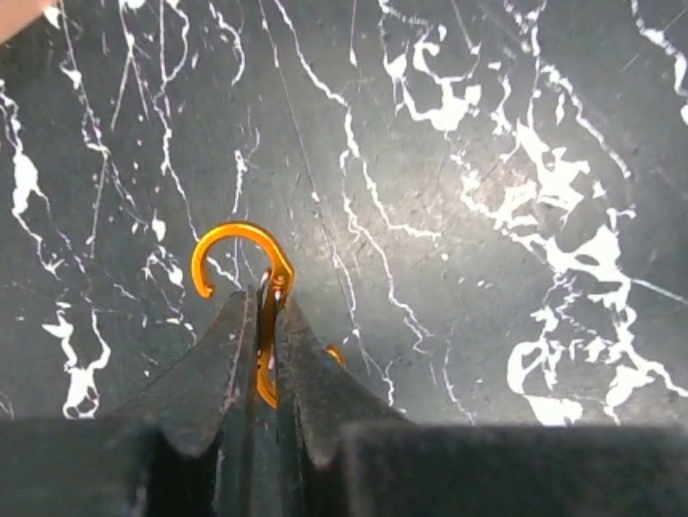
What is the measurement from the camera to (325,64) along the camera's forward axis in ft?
0.89

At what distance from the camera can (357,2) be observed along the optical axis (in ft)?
0.90

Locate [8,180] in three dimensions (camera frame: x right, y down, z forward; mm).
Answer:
(-153, -36, 270)

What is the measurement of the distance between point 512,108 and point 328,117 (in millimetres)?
77

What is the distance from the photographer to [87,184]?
0.883ft

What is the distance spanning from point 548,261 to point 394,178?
0.07 metres

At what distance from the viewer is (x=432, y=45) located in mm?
271

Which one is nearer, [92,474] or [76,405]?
[92,474]

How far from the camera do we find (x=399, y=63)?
27.0 cm

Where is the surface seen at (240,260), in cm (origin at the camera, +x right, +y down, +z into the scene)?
(-4.4, 0.1, 26.5)

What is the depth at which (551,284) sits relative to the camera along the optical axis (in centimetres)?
26.2

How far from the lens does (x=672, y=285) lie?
26.1 centimetres

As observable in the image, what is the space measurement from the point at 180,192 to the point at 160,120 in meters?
0.03

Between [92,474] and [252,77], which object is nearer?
[92,474]

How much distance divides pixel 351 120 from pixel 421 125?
0.097ft

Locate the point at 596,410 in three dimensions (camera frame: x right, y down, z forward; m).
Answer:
(0.097, 0.059, 0.258)

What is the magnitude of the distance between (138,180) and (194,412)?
0.21 m

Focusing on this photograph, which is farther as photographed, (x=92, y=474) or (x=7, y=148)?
(x=7, y=148)

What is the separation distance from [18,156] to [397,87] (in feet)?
0.57

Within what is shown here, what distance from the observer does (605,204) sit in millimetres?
264

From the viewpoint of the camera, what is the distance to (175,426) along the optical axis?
72 millimetres
